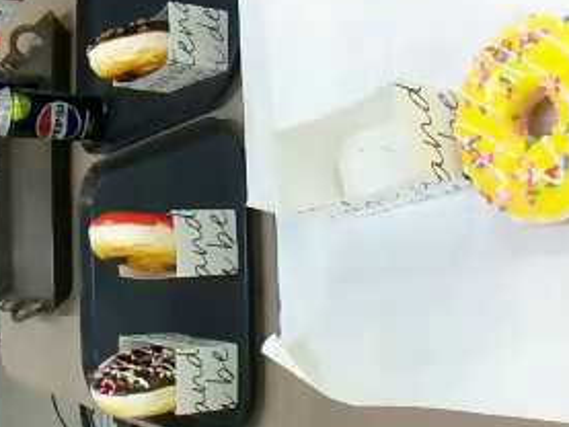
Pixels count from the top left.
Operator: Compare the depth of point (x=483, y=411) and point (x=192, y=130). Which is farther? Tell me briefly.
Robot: Of point (x=483, y=411) and point (x=192, y=130), the more distant from the viewpoint is point (x=192, y=130).
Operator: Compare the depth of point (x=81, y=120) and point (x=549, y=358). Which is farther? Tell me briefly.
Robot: Of point (x=81, y=120) and point (x=549, y=358), the more distant from the viewpoint is point (x=81, y=120).
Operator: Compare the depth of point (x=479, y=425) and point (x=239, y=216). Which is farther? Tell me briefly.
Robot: Of point (x=479, y=425) and point (x=239, y=216), the more distant from the viewpoint is point (x=239, y=216).
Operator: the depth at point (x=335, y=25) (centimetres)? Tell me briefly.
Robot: The distance from the camera to point (x=335, y=25) is 43 cm.
